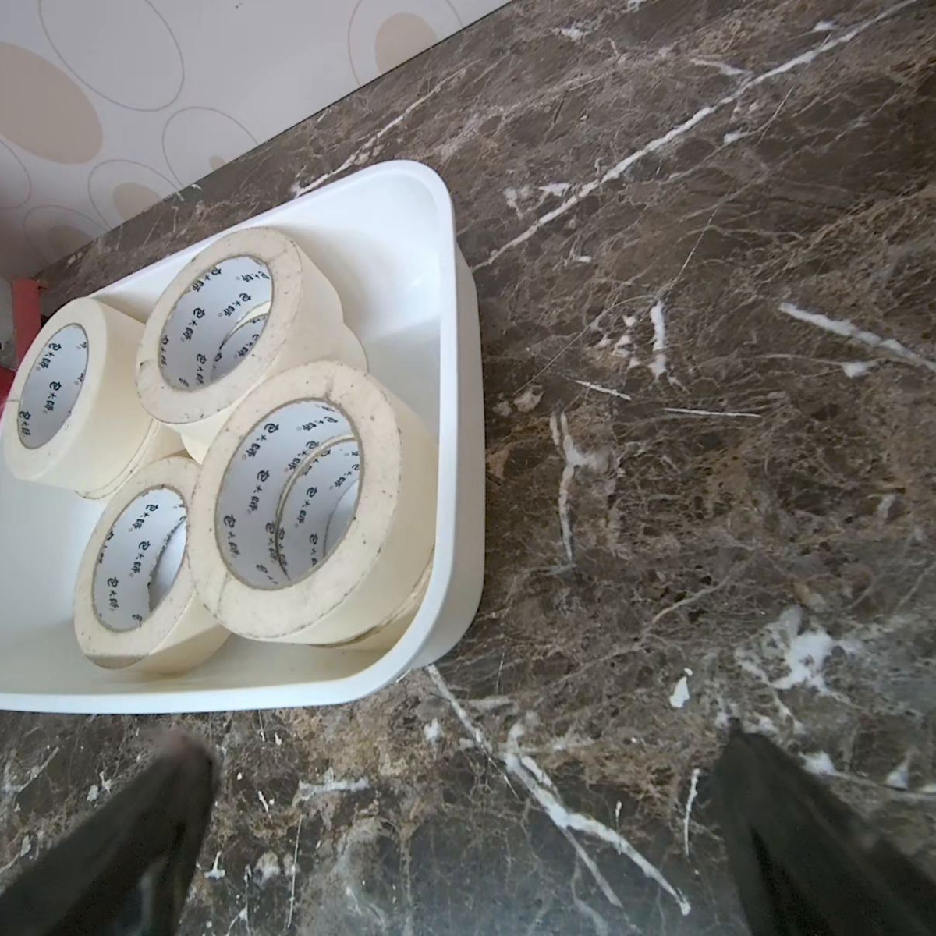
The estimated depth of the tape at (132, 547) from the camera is 332mm.
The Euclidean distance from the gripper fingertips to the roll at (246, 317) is 307mm.
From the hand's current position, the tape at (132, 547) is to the left.
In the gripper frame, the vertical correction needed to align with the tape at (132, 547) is 104mm down.
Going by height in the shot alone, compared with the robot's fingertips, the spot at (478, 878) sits lower.
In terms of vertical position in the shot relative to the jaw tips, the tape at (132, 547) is further up.
